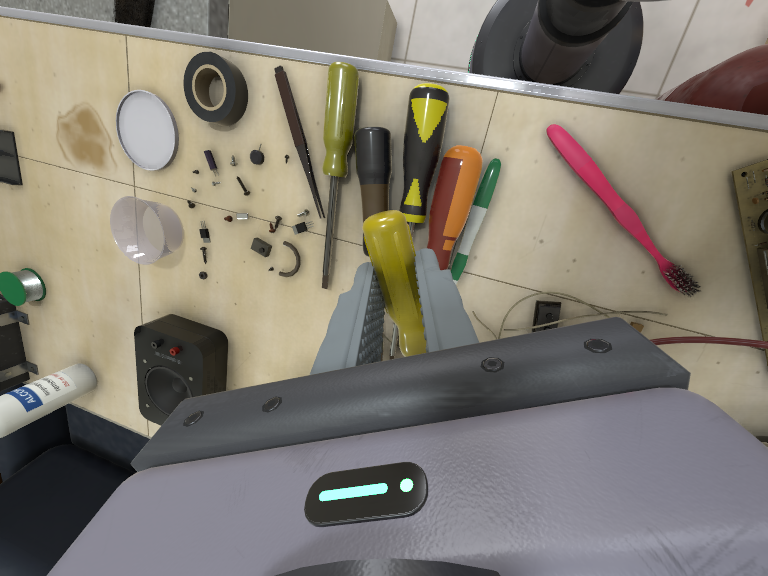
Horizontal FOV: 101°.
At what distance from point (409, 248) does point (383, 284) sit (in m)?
0.02

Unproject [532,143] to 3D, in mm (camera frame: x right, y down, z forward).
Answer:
(129, -126, 275)

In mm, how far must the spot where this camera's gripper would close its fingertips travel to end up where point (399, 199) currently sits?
155

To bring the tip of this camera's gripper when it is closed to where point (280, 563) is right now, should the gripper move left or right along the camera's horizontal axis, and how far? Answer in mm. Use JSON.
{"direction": "left", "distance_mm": 23}

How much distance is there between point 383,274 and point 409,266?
0.01 metres

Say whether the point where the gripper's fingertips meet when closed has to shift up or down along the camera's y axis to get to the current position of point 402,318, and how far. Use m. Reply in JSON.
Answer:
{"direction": "down", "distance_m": 0.025}

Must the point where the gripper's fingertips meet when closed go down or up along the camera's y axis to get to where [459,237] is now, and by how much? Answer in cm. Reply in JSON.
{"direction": "up", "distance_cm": 4.2}

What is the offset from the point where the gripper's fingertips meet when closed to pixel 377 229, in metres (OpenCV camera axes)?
(-0.012, -0.021, -0.031)

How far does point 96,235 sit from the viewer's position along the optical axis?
0.44m

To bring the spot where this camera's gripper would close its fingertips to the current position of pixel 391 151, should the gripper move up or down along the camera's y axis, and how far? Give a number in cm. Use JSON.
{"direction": "up", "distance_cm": 12.5}

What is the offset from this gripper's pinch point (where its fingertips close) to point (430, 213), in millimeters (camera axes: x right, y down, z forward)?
(34, -60, 104)

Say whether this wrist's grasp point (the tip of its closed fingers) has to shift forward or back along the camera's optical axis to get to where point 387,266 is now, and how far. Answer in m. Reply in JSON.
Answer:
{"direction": "back", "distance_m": 0.023}

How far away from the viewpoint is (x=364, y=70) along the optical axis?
29.4 centimetres

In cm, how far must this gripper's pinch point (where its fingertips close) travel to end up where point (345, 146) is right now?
17.4

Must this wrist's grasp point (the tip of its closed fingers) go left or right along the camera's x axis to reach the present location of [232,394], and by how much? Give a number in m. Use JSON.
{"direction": "left", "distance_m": 0.048}

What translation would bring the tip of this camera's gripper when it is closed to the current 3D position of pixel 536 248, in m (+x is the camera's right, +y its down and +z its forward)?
(0.134, -0.029, 0.111)

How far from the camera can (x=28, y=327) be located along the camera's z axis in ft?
1.75

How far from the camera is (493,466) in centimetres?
4.6

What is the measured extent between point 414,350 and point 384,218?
7.9 cm

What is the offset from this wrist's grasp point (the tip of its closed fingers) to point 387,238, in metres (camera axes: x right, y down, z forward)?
(-0.007, -0.017, -0.029)
